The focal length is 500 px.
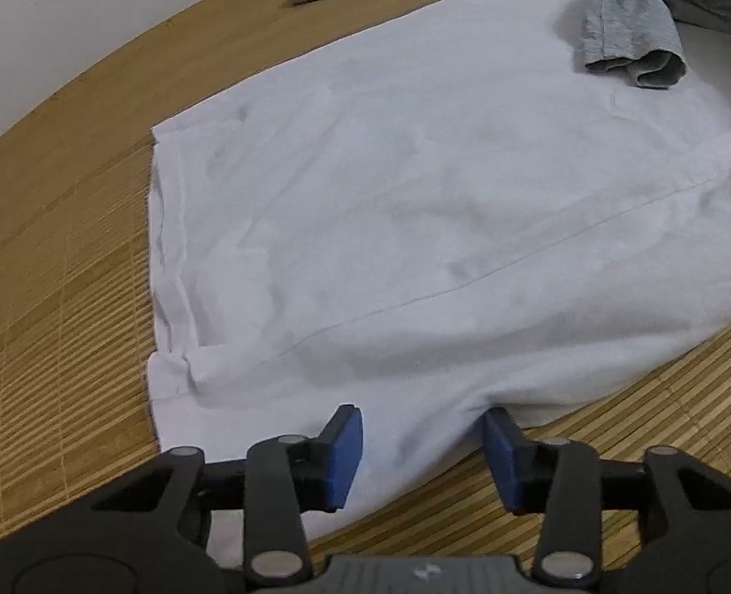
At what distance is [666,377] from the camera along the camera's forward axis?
15.6 cm

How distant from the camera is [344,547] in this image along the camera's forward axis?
158 mm

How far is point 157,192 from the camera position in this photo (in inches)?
12.33

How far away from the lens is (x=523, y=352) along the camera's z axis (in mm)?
170

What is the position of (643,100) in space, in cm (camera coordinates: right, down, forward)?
(15.2, -11.1, 23.1)

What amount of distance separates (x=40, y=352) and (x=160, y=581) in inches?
11.24

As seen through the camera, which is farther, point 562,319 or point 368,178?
point 368,178

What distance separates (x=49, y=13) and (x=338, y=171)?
571mm

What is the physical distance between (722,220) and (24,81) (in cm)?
78.6

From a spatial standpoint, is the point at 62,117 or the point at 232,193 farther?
the point at 62,117

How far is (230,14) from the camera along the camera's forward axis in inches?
19.56

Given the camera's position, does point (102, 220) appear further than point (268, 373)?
Yes

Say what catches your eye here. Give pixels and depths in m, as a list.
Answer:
- desk (18, 307): 0.311 m

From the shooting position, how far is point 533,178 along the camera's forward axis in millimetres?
221

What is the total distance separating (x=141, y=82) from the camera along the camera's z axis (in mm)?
460

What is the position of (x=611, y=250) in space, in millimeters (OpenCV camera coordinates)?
(98, -19, 181)

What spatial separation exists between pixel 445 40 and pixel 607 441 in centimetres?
28.4

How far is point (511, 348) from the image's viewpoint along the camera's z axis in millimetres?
171
